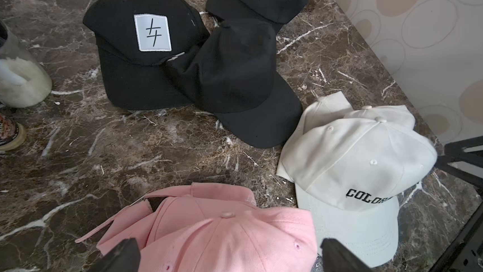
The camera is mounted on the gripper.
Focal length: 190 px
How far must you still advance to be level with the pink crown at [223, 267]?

2.6 centimeters

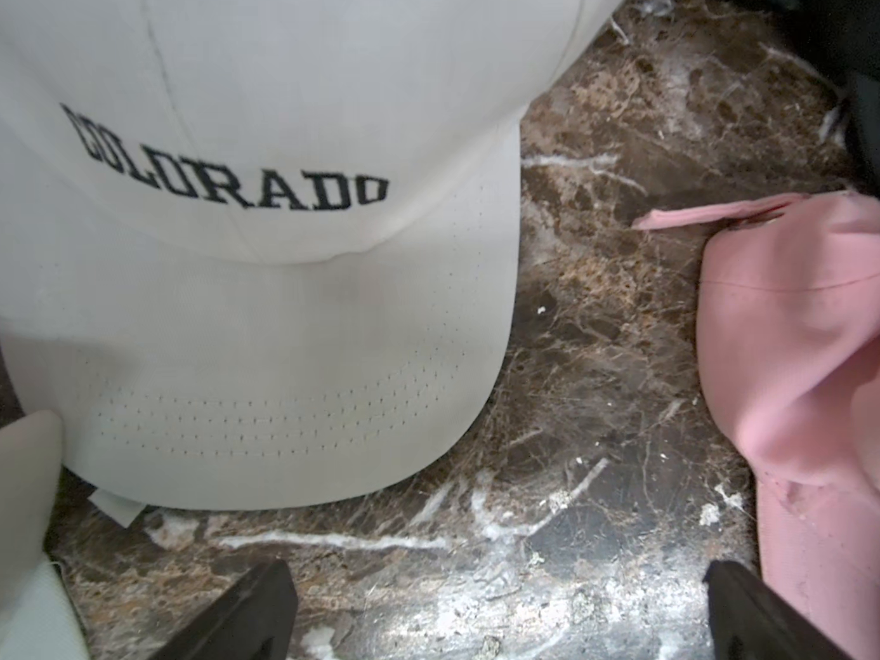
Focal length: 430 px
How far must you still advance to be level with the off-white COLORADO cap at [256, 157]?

3.7 centimeters

